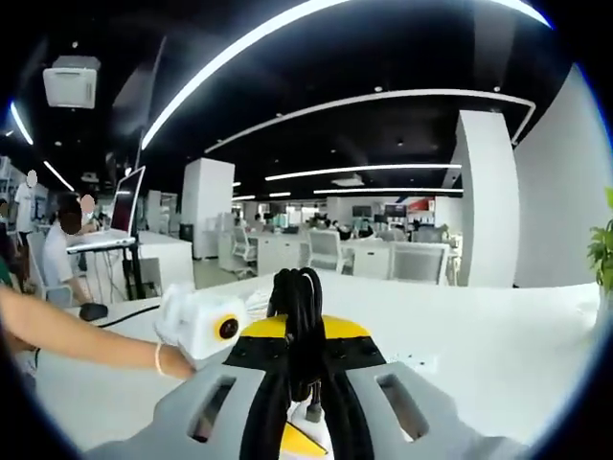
Q1. Length of the straight line joining point (235, 319) and point (392, 158)?
Options: 8.72 meters | 2.40 meters | 4.58 meters | 1.26 meters
A1. 4.58 meters

Q2. Estimate how far from the lens point (392, 158) is.
Options: 3.96 meters | 1.83 meters | 0.85 meters | 0.39 meters
A2. 3.96 meters

Q3. How far does the camera sit from point (379, 325)?
Options: 0.79 meters | 1.35 meters | 0.47 meters | 0.27 meters
A3. 0.47 meters

Q4. Is it more than 1 meter from the camera to point (432, 139)?
Options: No | Yes
A4. Yes

